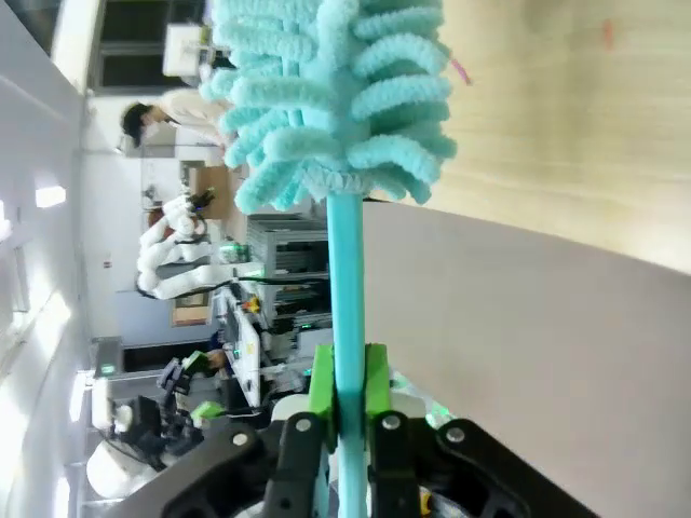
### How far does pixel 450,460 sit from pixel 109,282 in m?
6.90 metres

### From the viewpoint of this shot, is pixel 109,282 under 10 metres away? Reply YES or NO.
YES

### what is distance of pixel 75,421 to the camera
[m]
3.70 metres

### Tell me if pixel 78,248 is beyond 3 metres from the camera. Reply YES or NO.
YES

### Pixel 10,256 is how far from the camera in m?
2.47 metres

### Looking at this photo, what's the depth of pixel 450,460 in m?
0.09 metres

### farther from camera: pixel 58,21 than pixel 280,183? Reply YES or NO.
YES

